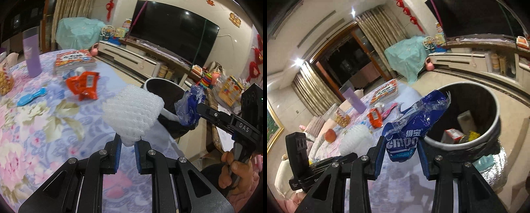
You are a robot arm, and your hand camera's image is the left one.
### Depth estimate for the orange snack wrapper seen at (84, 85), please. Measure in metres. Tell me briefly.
From the viewpoint of this photo, the orange snack wrapper seen at (84, 85) is 0.21m away.

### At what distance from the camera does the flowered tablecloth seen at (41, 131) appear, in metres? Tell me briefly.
The estimated depth of the flowered tablecloth seen at (41, 131) from the camera is 0.15m.

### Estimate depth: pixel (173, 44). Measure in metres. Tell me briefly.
Relative to the camera, pixel (173, 44) sits at a depth of 1.02m.

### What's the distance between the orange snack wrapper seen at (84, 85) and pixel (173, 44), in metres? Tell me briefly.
The real-world distance between the orange snack wrapper seen at (84, 85) and pixel (173, 44) is approximately 1.32m.

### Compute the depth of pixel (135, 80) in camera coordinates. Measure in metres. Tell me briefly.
The camera sees pixel (135, 80) at a depth of 1.33m.

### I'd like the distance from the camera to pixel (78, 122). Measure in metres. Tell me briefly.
Pixel (78, 122) has a depth from the camera of 0.19m.

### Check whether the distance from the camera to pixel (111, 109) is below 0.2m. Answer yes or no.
Yes.

